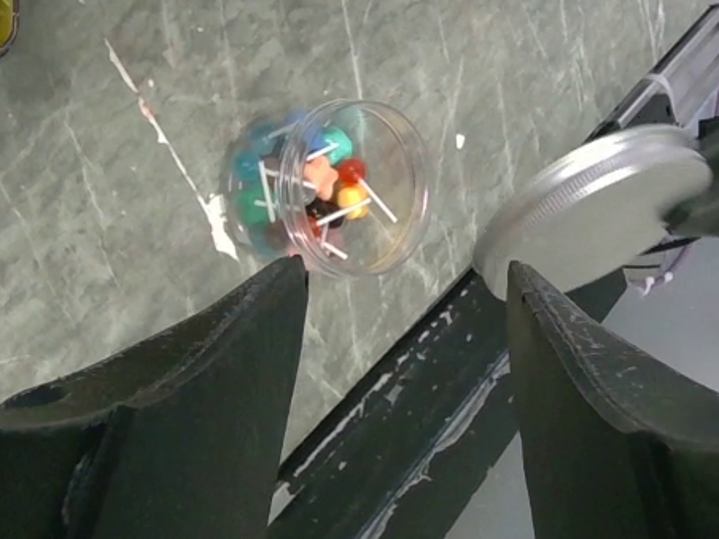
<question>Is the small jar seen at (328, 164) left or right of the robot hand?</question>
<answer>I'm going with left.</answer>
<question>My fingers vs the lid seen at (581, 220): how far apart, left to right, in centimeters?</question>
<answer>Close to 5.2cm to the right.</answer>
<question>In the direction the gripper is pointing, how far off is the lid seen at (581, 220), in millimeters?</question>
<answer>I'd say 49mm.</answer>
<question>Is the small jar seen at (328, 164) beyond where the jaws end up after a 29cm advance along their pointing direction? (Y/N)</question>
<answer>N</answer>
